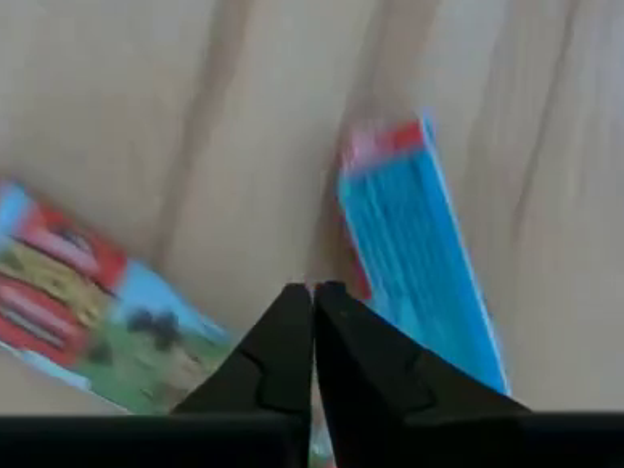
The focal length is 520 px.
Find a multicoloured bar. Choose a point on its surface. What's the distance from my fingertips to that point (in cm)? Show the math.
Where the fingertips would meet: at (308, 299), depth ≈ 11.0 cm
Multicoloured bar: at (63, 304), depth ≈ 15.1 cm
Ahead = object depth - fingertip depth = 15.1 - 11.0 = 4.1 cm
Right of the fingertips ≈ -6.7 cm
Down from the fingertips ≈ 0.9 cm
Distance = √(ahead² + right² + down²) = √(4.1² + (-6.7)² + 0.9²) = 7.9 cm
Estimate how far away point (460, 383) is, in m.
0.065
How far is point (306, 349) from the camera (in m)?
0.075
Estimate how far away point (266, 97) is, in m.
0.169
